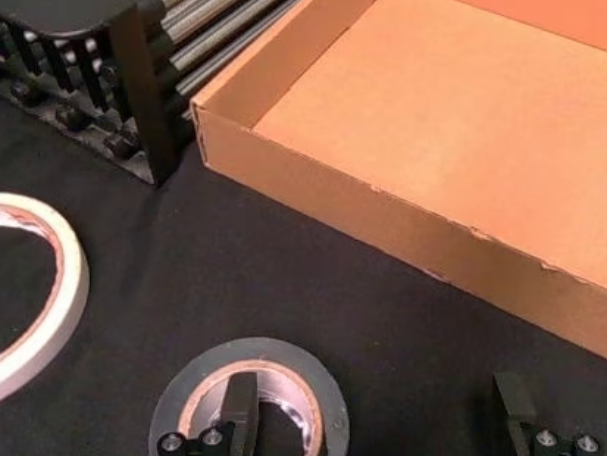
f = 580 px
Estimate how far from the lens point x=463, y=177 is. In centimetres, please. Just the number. 26.5
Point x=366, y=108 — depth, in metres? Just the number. 0.296
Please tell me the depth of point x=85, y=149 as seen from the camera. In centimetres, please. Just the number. 28.5
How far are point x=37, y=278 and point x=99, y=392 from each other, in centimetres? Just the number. 5.9
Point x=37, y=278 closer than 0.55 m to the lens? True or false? True.
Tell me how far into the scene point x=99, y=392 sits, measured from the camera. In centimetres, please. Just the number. 21.1
